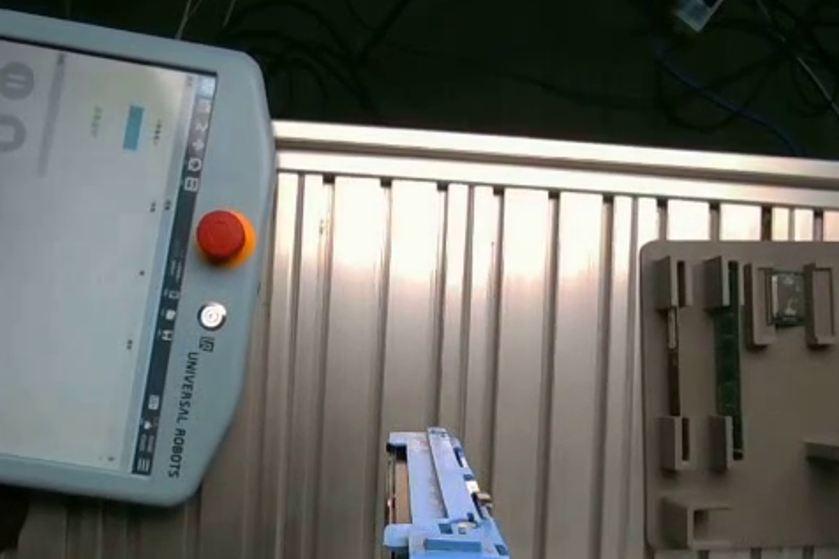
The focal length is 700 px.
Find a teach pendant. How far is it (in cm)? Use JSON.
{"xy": [67, 249], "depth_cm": 44.0}
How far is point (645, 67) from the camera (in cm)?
136.1
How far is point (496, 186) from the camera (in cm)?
49.1
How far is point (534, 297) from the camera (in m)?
0.49
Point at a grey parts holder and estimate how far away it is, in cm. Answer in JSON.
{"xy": [788, 390], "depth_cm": 49.1}
